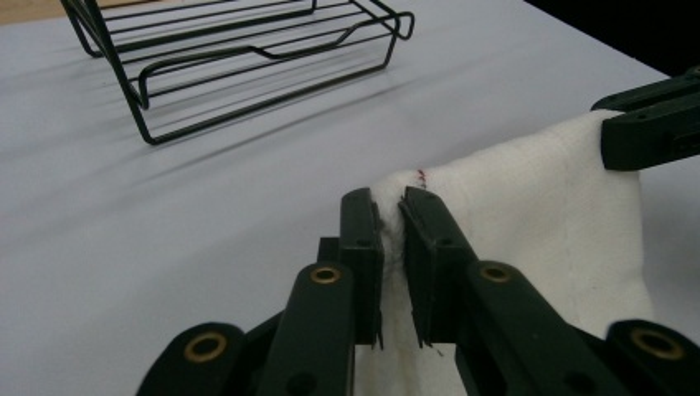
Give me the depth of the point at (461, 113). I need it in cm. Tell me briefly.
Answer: Estimated at 28.6 cm.
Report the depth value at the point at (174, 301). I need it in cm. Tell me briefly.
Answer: 15.7 cm from the camera.
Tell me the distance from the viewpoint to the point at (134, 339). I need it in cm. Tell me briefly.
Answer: It's about 14.5 cm away.
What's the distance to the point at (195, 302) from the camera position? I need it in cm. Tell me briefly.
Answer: 15.9 cm.
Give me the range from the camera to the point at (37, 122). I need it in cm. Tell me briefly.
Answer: About 20.9 cm.
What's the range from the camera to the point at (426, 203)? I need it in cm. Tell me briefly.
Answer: Close to 8.7 cm.
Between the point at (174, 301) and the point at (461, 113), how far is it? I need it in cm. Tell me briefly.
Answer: Around 23.9 cm.
